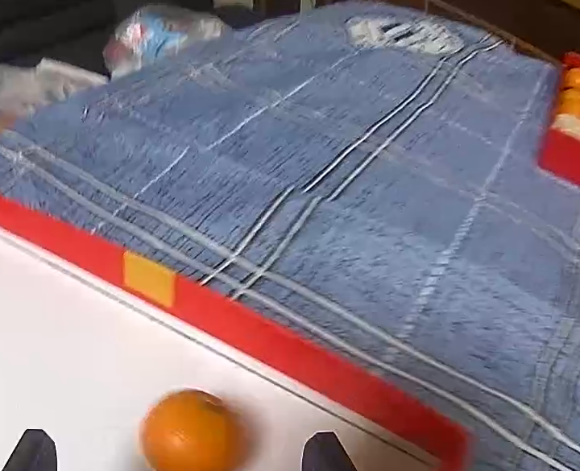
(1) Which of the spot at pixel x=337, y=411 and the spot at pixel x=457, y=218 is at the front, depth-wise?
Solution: the spot at pixel x=337, y=411
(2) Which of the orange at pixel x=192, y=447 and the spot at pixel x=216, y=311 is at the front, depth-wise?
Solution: the orange at pixel x=192, y=447
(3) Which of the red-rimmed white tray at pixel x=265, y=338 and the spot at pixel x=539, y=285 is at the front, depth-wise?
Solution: the red-rimmed white tray at pixel x=265, y=338
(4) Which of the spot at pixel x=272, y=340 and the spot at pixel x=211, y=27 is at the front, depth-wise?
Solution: the spot at pixel x=272, y=340
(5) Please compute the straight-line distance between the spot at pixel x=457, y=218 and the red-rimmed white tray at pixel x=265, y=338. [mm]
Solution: 156 mm
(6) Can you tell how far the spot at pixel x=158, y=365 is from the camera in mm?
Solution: 181 mm
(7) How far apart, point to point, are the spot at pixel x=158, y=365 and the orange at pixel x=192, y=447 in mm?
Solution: 52 mm
